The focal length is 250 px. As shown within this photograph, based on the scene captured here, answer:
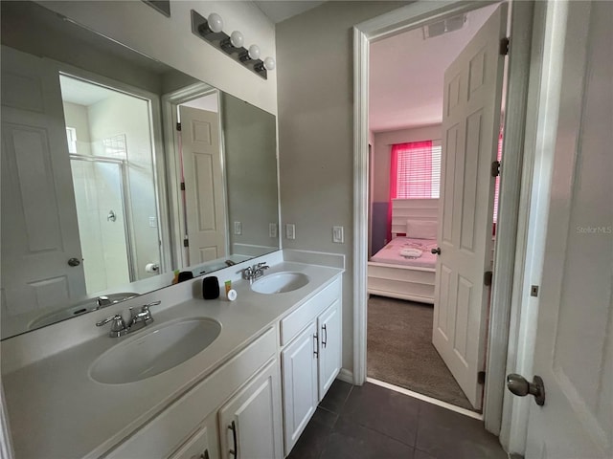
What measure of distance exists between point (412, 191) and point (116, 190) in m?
4.74

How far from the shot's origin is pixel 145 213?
3.97 ft

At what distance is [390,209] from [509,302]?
3.89 metres

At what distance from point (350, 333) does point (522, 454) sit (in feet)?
3.43

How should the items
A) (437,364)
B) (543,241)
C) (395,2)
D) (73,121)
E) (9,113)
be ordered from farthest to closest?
1. (437,364)
2. (395,2)
3. (543,241)
4. (73,121)
5. (9,113)

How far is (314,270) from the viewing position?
1791mm

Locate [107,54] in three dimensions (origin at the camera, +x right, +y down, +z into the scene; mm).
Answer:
(-808, -715, 1022)

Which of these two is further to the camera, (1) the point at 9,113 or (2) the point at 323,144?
(2) the point at 323,144

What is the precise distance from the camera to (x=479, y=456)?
133 centimetres

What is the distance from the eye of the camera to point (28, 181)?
2.70ft

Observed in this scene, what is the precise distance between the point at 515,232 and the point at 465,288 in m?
0.56

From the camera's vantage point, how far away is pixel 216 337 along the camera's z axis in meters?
1.00

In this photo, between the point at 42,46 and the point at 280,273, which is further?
the point at 280,273

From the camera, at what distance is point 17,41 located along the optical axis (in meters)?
0.81

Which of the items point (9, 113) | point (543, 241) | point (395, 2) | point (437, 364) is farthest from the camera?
point (437, 364)

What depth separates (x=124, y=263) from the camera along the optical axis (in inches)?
44.0

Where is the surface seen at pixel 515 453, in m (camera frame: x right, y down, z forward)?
(1.09, 1.17, 1.31)

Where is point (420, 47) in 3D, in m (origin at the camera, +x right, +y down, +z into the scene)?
(0.95, -1.53, 2.11)

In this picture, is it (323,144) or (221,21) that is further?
(323,144)

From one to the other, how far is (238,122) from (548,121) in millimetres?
1662

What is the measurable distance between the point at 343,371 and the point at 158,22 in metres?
2.36

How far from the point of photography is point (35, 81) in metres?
0.84

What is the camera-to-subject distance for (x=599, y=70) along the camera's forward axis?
1.35 ft
